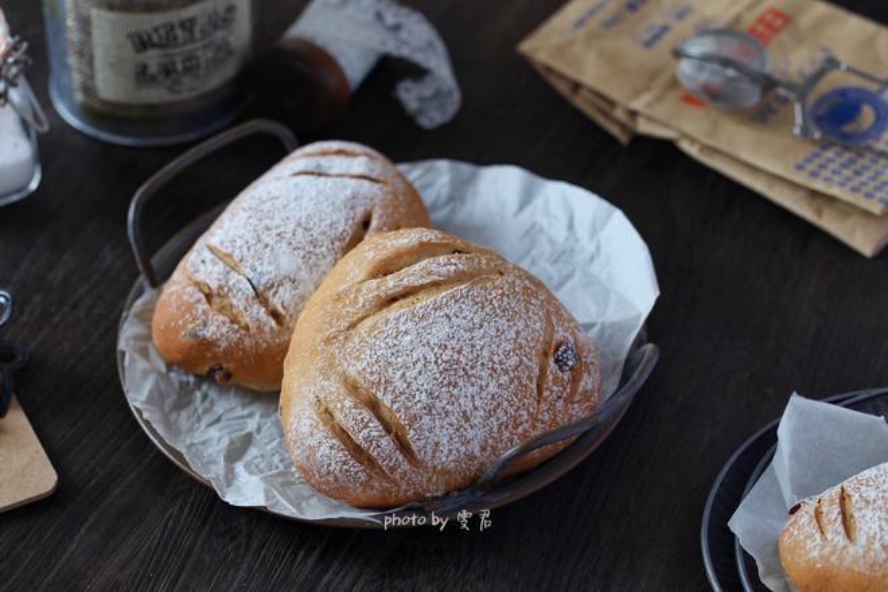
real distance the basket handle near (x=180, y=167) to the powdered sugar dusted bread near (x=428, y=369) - 19.7 centimeters
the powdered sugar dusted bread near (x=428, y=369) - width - 13.5 centimeters
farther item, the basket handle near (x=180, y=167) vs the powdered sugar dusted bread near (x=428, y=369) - the basket handle
